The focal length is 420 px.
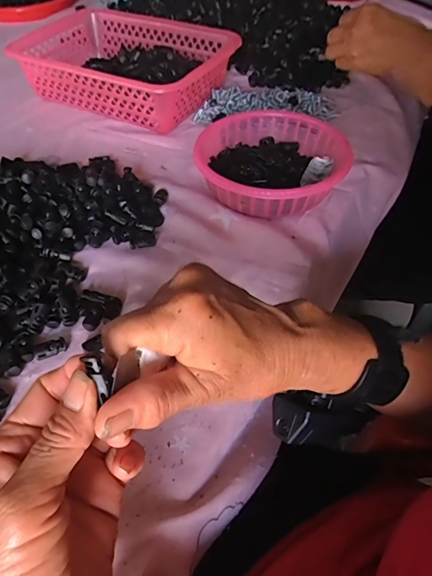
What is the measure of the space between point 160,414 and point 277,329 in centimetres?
8.5

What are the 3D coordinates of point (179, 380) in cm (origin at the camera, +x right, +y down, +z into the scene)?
(-1.8, 4.7, 20.5)

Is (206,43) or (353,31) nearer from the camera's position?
(353,31)

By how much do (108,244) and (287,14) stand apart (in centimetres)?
61.8

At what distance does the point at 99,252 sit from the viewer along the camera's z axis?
42.8cm

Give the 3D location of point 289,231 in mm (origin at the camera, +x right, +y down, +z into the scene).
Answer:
(76, -58, 456)

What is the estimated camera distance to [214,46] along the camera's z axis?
25.56 inches

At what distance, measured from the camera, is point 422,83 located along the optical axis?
557 millimetres

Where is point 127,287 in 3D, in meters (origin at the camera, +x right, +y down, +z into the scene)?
(-0.088, 0.000, 0.408)

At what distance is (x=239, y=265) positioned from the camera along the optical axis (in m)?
0.43

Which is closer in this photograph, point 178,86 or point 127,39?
point 178,86

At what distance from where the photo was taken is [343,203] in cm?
49.9

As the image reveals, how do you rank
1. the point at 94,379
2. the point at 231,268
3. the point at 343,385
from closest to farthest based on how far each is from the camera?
the point at 94,379, the point at 343,385, the point at 231,268

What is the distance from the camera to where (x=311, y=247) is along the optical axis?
0.44m

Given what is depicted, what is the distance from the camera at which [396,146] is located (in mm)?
592

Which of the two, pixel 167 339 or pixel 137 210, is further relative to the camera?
pixel 137 210

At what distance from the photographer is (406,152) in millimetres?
588

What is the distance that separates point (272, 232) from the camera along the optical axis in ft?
1.49

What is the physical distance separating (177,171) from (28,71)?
11.65 inches

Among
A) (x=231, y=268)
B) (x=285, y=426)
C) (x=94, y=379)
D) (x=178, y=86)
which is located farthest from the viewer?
(x=178, y=86)

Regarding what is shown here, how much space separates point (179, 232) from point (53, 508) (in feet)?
1.09

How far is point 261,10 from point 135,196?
0.54 meters

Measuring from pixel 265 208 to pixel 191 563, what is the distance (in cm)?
33.5
